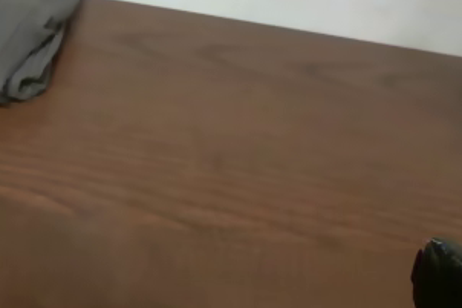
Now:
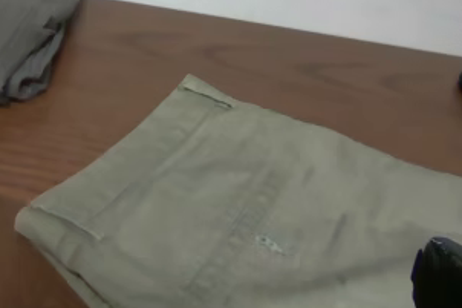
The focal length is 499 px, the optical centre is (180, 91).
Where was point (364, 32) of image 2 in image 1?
[365, 33]
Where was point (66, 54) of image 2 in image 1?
[66, 54]
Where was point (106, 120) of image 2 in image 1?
[107, 120]
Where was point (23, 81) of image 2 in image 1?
[23, 82]
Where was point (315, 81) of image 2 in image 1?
[316, 82]
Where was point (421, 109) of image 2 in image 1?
[422, 109]
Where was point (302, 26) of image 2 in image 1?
[302, 27]
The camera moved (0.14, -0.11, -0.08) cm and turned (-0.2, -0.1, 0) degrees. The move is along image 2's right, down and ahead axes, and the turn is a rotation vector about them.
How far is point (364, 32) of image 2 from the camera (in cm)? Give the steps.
In image 1: (365, 33)
Lens distortion: small
Corrected for the turn = (365, 33) rotated by (0.2, 0.1, 0) degrees = (366, 31)
Disparity in x = 366 - 364 = 2 px, too small to triangulate
Estimated depth: about 61.5 cm
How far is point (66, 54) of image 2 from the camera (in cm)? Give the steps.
In image 1: (66, 54)
Lens distortion: small
Corrected for the turn = (66, 54) rotated by (0.2, 0.1, 0) degrees = (67, 52)
Disparity in y = 52 - 54 = -2 px, too small to triangulate
Estimated depth: about 47.7 cm
